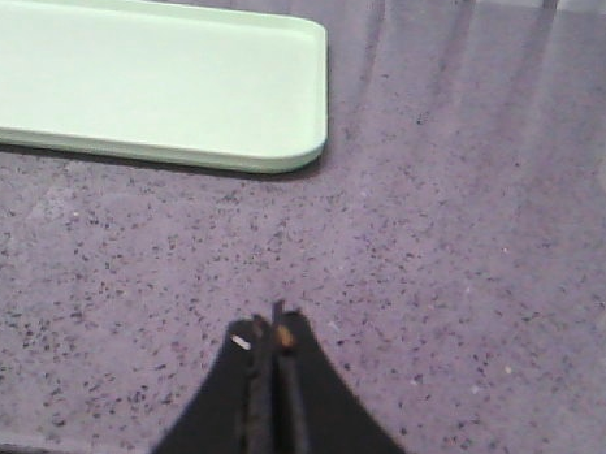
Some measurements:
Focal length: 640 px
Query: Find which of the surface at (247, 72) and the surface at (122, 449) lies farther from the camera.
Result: The surface at (247, 72)
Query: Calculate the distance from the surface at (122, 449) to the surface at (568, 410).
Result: 0.139 m
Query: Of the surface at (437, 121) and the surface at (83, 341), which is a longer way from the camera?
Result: The surface at (437, 121)
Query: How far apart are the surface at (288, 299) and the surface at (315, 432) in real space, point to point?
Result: 0.167 m
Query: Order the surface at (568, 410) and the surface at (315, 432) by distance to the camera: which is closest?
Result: The surface at (315, 432)
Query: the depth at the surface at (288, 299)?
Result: 0.245 m
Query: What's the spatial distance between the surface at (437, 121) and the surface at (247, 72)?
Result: 0.135 m
